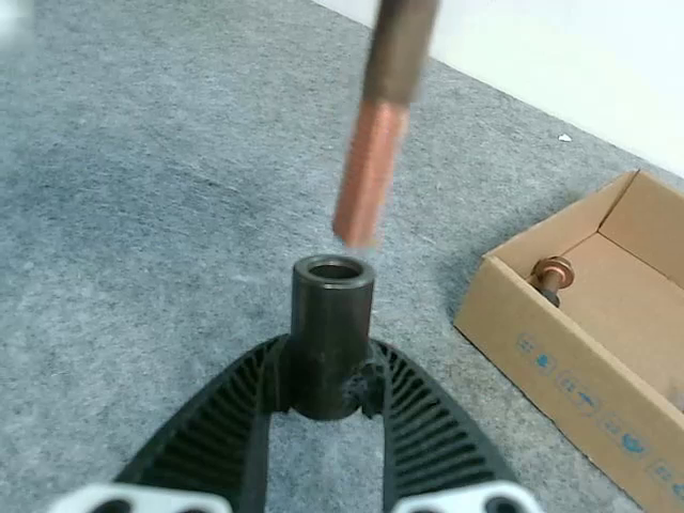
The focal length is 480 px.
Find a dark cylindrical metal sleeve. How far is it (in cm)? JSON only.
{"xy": [331, 285], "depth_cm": 10.2}
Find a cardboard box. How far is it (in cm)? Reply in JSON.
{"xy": [596, 360], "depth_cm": 18.9}
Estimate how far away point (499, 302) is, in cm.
21.9
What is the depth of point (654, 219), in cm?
29.4
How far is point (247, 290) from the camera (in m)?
0.252
